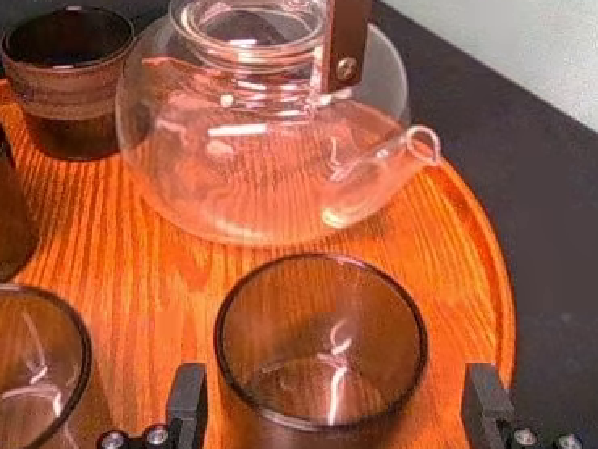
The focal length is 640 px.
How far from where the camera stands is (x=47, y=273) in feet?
0.962

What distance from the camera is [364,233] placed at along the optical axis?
0.314m

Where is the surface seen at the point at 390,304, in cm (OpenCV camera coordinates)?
(3.1, 2.7, 21.8)

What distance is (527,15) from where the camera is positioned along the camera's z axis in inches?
15.82

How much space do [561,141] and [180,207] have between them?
0.753 ft

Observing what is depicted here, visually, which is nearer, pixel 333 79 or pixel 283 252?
pixel 333 79

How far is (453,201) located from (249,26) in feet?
0.450

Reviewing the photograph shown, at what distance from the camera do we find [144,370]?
0.846ft

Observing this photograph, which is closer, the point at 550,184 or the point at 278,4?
the point at 278,4

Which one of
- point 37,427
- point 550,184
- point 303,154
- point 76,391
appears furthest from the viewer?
point 550,184

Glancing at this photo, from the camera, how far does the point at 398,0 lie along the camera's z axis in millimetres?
502

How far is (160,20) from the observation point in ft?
1.011

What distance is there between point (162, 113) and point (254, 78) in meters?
0.047

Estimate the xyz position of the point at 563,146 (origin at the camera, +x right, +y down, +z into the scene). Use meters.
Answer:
(0.156, -0.046, 0.369)

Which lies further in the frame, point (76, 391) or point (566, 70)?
point (566, 70)

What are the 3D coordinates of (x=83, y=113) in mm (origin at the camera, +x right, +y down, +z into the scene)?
(-112, -58, 330)

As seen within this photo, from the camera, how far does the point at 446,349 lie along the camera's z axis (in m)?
0.265

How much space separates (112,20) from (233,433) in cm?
25.1

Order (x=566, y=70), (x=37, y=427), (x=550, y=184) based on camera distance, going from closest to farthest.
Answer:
(x=37, y=427) → (x=550, y=184) → (x=566, y=70)

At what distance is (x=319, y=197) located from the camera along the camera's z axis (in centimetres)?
27.4

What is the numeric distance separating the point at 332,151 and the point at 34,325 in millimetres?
131

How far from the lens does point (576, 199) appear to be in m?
0.336
